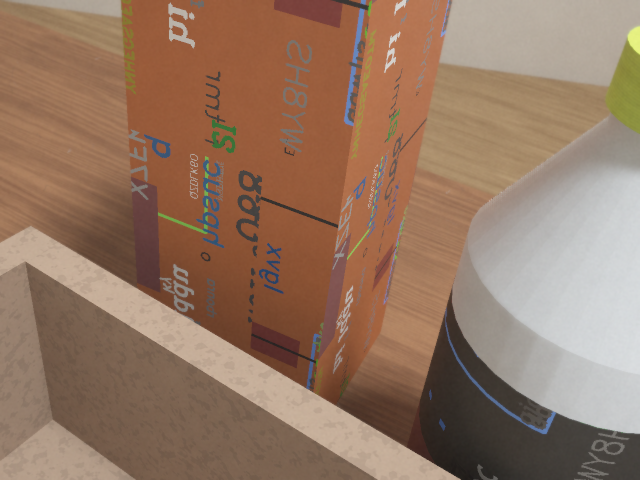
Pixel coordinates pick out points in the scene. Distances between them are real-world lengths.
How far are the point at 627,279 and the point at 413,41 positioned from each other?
0.09 meters

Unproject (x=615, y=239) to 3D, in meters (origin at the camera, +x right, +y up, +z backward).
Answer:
(0.057, 0.000, -0.146)

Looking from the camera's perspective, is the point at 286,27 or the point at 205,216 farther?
the point at 205,216

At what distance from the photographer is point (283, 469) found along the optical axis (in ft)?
0.63

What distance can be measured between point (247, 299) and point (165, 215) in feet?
0.12

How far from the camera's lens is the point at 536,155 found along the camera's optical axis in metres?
2.04

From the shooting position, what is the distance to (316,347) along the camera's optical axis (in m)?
0.23

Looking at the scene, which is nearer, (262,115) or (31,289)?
(262,115)

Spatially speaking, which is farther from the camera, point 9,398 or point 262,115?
point 9,398

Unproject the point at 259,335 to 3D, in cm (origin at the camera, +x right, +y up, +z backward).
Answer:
(-1.9, -3.0, -23.9)

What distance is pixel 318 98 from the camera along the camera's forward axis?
182 millimetres

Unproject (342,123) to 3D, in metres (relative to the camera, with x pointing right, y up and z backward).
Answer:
(0.005, 0.028, -0.183)

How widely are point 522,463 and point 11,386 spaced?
6.21 inches

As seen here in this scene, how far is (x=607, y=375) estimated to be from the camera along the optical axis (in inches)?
5.82

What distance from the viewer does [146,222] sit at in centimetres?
23.4

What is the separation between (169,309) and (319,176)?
0.06 meters

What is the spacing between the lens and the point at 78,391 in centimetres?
24.0

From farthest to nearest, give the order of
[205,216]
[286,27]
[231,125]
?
[205,216] > [231,125] > [286,27]

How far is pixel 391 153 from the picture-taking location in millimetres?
227

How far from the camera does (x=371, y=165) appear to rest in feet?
0.69

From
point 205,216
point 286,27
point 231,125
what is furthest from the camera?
point 205,216

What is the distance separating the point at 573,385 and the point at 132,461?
0.15 m

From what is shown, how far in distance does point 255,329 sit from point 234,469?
4.7 centimetres
